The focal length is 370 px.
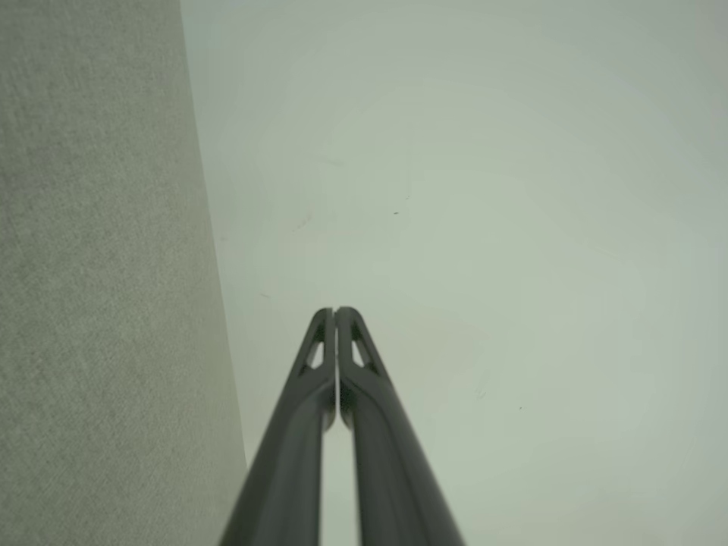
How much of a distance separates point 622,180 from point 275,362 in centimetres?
71.9

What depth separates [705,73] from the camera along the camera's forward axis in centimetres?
53.7

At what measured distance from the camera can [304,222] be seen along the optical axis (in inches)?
25.09

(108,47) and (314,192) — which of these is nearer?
(108,47)

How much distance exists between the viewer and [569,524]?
1126mm

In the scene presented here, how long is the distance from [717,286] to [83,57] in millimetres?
967

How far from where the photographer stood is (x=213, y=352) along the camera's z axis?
1.206 feet

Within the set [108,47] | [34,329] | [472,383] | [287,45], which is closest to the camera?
[34,329]

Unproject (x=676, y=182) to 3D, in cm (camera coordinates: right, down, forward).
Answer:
(49.4, -14.4, 61.8)

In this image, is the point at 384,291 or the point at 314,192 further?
the point at 384,291

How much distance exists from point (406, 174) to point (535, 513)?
3.488ft

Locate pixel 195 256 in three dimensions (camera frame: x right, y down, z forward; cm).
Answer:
(-14.4, -1.3, 30.0)

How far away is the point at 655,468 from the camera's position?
1.011m

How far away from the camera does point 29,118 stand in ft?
0.408

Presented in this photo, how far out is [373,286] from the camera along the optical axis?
0.708 meters

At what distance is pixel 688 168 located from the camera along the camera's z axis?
0.607m

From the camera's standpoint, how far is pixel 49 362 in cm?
14.0

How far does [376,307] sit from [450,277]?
151 millimetres

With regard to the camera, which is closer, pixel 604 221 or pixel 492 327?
pixel 604 221

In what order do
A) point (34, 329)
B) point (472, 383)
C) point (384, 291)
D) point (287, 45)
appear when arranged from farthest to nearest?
point (472, 383), point (384, 291), point (287, 45), point (34, 329)

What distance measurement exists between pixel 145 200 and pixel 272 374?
67.1 centimetres

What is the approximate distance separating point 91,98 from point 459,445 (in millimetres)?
990

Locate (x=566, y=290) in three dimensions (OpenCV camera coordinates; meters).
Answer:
(0.368, 0.033, 0.716)
